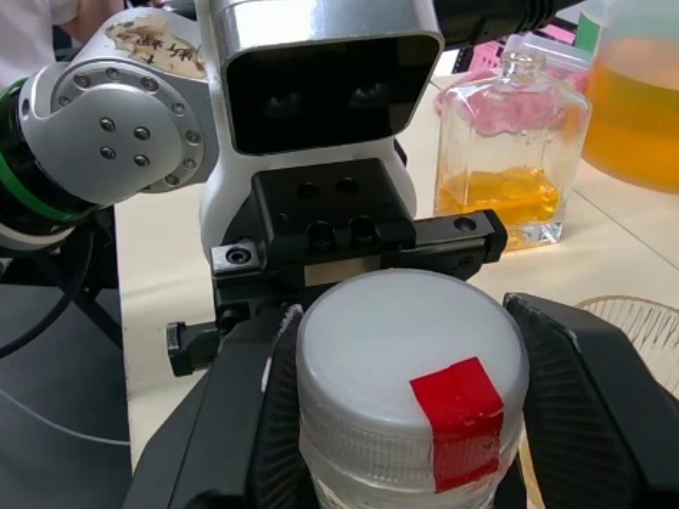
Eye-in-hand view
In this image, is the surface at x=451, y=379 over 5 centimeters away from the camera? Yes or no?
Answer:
yes
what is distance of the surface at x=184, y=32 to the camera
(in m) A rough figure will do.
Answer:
0.21
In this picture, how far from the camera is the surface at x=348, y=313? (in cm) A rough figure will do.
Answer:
9
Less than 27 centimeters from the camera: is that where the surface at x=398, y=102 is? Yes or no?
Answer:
yes
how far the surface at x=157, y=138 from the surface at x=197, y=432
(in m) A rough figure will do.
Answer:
0.17
